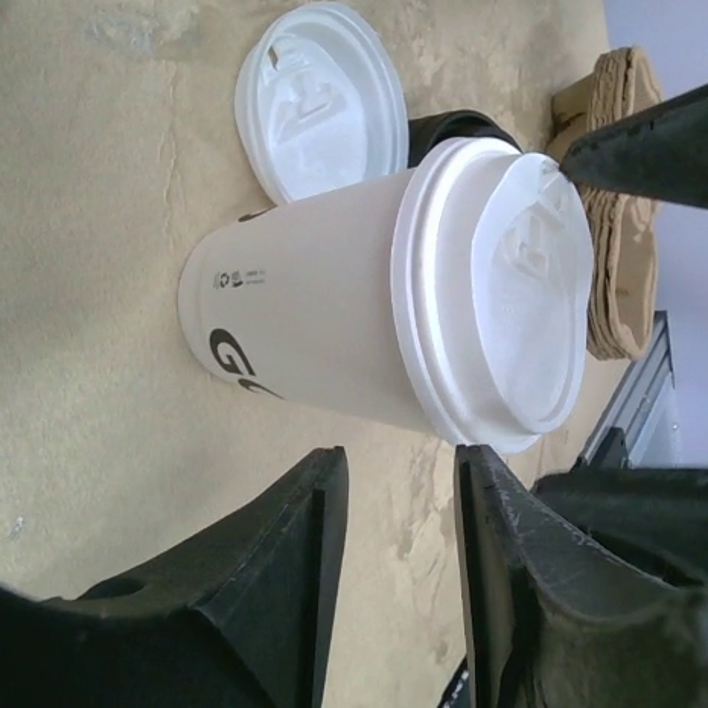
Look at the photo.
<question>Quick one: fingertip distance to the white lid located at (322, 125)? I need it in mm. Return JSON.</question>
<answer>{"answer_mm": 176}</answer>
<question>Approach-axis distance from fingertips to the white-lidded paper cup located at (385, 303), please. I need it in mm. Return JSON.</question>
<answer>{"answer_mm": 34}</answer>
